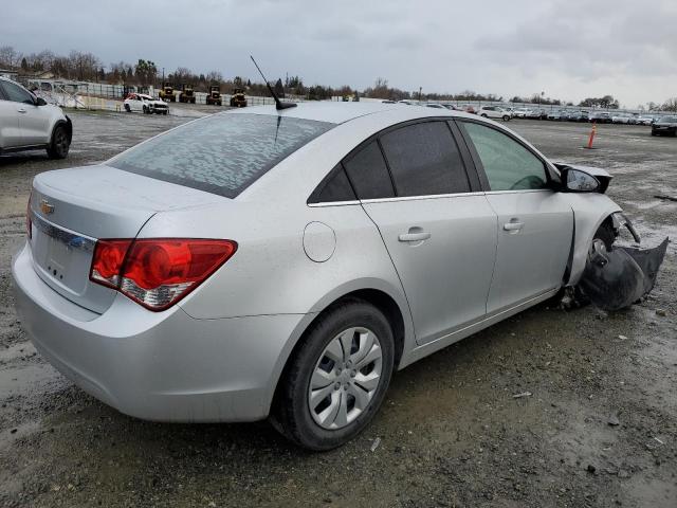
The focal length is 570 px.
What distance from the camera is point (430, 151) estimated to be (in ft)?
10.6

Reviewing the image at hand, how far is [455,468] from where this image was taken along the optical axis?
267 centimetres

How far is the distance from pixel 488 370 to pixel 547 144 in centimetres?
2338

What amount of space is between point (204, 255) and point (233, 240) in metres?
0.13

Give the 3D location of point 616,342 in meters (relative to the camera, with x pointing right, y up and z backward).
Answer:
(2.06, -0.65, -4.21)

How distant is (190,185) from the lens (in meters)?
2.53

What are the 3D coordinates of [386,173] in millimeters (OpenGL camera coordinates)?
(248, 417, -2930)

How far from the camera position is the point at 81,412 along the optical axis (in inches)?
116

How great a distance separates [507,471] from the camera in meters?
2.67

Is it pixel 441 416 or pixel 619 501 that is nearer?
pixel 619 501

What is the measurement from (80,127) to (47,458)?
21.3 meters

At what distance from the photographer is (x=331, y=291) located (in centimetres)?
243

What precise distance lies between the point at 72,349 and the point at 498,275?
7.94 ft

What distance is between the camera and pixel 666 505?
2.52 meters

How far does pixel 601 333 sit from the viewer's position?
14.2ft

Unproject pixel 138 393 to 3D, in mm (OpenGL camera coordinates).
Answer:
(-761, -528, -2160)

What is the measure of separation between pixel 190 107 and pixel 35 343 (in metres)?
55.5

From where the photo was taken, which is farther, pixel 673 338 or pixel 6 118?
pixel 6 118

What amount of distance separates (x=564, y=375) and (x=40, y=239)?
3.14m

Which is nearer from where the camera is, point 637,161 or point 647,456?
point 647,456

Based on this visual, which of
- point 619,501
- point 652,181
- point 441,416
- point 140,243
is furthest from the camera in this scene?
point 652,181

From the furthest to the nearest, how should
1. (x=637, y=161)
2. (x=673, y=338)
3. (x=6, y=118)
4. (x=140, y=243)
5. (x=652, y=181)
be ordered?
(x=637, y=161), (x=652, y=181), (x=6, y=118), (x=673, y=338), (x=140, y=243)

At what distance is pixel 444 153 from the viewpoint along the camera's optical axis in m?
3.33
